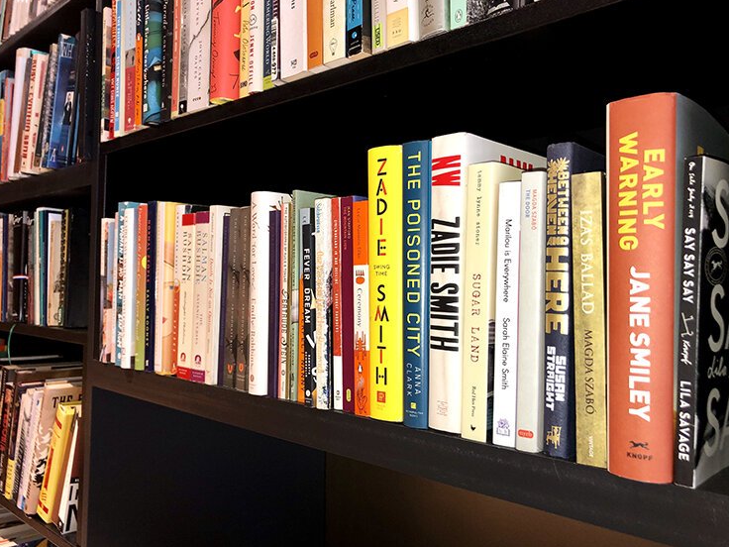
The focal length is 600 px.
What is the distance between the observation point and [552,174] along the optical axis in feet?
1.61

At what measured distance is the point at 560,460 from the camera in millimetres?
484

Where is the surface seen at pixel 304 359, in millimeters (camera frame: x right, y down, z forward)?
(-68, 98, 686)

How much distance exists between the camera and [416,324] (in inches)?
22.8

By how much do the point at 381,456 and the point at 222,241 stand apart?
0.37 meters

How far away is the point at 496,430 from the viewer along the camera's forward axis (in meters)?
0.52

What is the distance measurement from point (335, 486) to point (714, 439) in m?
0.91

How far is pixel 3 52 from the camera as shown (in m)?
1.51

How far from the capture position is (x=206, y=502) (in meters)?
1.15

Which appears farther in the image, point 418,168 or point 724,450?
point 418,168

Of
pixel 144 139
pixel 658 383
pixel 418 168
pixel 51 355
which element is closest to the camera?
pixel 658 383

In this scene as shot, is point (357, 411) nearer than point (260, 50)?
Yes

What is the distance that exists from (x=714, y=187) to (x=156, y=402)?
2.56 ft

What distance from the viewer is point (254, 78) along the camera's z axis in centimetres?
75

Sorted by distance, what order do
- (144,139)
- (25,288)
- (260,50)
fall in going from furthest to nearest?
(25,288), (144,139), (260,50)

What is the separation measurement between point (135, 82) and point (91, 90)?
0.70 feet

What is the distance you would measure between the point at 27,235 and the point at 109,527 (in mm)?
685

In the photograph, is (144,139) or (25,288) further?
(25,288)

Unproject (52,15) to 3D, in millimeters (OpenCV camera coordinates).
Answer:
(-653, -539, 1257)

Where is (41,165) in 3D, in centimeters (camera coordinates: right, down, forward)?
(-65, -22, 121)

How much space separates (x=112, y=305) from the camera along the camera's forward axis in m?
0.98

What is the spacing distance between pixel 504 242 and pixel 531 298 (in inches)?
2.1

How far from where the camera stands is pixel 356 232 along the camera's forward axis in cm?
64
